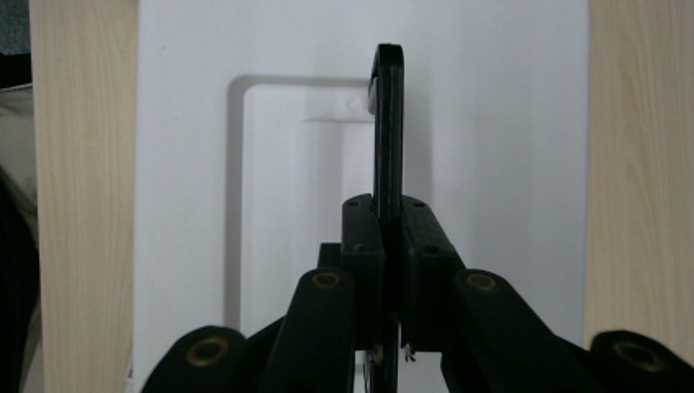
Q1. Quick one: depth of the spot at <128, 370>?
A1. 27.5 cm

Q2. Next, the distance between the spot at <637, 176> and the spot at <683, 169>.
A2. 4.3 cm

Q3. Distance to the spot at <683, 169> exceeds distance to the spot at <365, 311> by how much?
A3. 23.4 cm

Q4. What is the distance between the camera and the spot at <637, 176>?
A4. 30.8 cm

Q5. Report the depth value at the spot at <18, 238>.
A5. 33.7 cm

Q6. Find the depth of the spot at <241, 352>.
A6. 5.5 cm

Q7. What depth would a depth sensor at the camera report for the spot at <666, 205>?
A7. 31.0 cm

